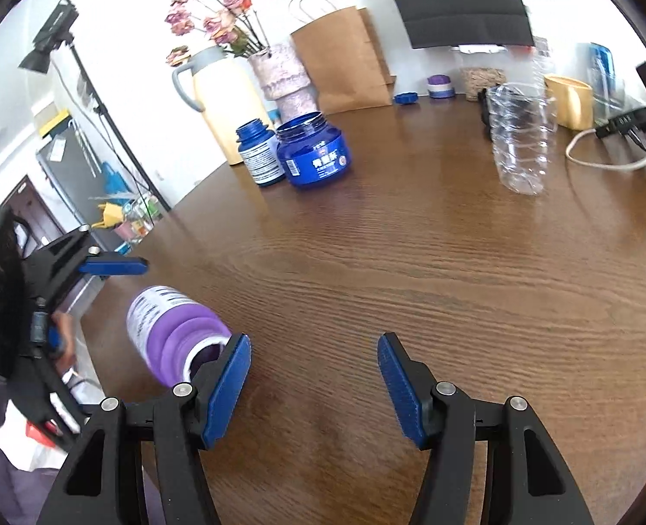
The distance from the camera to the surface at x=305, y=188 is 34 cm.
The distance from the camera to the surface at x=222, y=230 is 34 cm.
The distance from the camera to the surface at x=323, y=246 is 24 cm.
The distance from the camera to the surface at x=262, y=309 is 21 cm.
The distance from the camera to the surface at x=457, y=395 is 7 cm.
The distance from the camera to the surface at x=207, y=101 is 46 cm.
